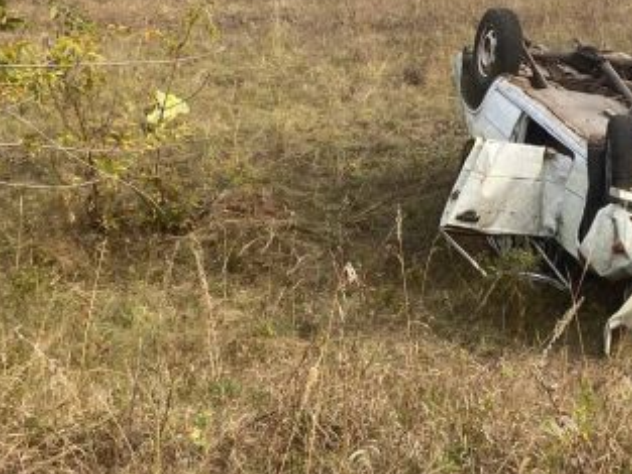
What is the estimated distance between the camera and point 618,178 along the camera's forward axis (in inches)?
225

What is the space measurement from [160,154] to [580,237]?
3.63 metres

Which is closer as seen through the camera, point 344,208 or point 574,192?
point 574,192

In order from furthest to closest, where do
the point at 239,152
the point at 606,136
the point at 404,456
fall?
the point at 239,152
the point at 606,136
the point at 404,456

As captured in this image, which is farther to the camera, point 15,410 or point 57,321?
point 57,321

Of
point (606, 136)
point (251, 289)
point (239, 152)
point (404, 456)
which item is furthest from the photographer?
point (239, 152)

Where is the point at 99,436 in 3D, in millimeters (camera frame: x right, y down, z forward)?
(-719, 670, 3557)

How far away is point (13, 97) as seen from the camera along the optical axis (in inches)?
180

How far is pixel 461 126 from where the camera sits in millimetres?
9503

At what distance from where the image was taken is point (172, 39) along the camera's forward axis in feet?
23.5

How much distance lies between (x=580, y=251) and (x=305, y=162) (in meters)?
3.38

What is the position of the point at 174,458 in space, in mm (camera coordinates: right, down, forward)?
(-455, 721, 3423)

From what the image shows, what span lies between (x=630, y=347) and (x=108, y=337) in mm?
3007

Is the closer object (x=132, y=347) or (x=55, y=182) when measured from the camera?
(x=132, y=347)

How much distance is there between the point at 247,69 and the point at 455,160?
336 cm

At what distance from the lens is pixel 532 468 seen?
10.5ft

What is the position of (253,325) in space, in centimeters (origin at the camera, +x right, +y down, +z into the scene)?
(-38, 54, 640)

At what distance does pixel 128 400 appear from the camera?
12.6ft

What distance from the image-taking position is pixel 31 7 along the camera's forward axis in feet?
43.8

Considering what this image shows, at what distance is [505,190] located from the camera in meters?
6.33

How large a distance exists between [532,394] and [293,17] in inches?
398

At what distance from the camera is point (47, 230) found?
7.58 meters

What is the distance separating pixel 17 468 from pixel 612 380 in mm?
2223
